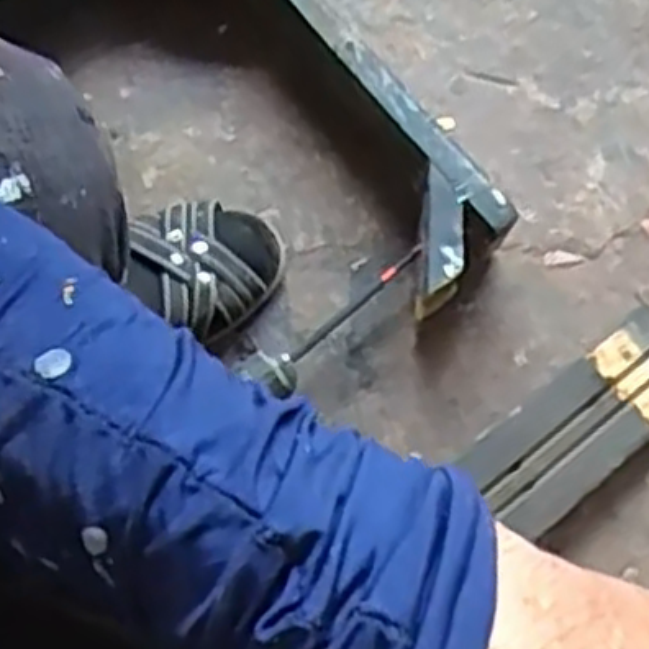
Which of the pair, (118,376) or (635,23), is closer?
(118,376)

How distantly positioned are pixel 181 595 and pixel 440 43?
71.1 centimetres

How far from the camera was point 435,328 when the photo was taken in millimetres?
780

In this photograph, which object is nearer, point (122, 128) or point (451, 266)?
point (451, 266)

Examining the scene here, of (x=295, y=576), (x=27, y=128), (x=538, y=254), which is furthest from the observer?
(x=538, y=254)

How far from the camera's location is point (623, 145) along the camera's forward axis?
32.18 inches

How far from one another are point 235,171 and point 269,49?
105mm

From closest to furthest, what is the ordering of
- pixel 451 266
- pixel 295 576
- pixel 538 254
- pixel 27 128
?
pixel 295 576, pixel 27 128, pixel 451 266, pixel 538 254

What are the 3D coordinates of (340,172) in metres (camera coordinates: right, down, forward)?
(0.011, -0.113, 0.797)

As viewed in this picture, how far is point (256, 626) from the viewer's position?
17.6cm

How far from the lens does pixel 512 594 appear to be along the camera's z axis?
0.19 metres

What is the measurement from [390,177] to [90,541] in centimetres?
63.1

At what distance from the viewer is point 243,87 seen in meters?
0.82

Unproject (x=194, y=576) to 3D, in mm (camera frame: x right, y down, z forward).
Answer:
(-22, 42, 184)

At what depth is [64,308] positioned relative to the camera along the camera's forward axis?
8.05 inches

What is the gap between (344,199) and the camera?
2.612 feet

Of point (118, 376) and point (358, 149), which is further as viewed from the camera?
point (358, 149)

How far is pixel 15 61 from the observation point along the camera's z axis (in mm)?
314

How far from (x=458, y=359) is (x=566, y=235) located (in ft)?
0.40

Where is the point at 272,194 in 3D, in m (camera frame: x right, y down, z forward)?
(-0.038, -0.097, 0.793)

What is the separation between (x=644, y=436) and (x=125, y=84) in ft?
1.49

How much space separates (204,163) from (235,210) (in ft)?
0.17

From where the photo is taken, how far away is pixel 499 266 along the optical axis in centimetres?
78.9
